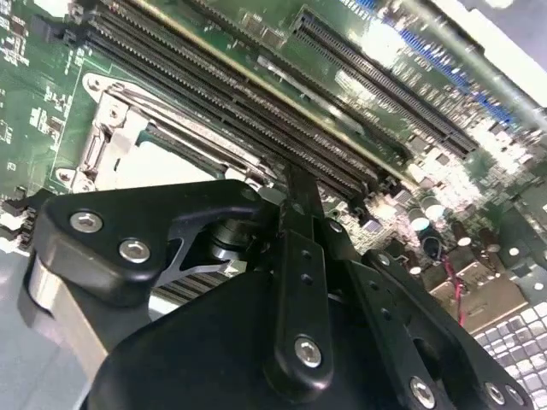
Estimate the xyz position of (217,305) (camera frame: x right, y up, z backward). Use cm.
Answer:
(-1.2, -2.2, -7.2)

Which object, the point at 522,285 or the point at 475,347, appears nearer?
the point at 475,347

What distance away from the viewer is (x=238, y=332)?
6.8cm

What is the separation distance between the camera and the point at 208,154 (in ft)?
0.515

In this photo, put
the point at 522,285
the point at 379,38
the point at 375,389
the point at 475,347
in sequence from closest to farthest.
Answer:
the point at 375,389
the point at 475,347
the point at 379,38
the point at 522,285

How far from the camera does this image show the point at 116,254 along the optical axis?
0.068 meters

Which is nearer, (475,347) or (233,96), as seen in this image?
(475,347)

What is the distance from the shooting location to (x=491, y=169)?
6.13 inches

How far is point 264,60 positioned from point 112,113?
0.070 metres

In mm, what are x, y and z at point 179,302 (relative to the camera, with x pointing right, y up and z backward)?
(-62, -67, -226)

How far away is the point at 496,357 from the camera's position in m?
0.156

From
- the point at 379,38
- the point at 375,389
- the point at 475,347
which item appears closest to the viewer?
the point at 375,389

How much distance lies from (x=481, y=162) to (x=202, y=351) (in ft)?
0.492

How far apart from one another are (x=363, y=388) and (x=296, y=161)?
0.352 feet

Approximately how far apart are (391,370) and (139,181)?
139 millimetres

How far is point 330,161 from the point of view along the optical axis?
0.156m

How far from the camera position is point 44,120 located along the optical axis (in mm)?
156

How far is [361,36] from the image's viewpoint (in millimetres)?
126

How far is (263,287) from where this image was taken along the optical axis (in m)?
0.083

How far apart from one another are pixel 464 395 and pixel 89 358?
0.082 meters

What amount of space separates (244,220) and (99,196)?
4.5 centimetres

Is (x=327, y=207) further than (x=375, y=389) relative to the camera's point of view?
Yes

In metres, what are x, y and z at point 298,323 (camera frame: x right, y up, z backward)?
(0.005, -0.024, -0.068)
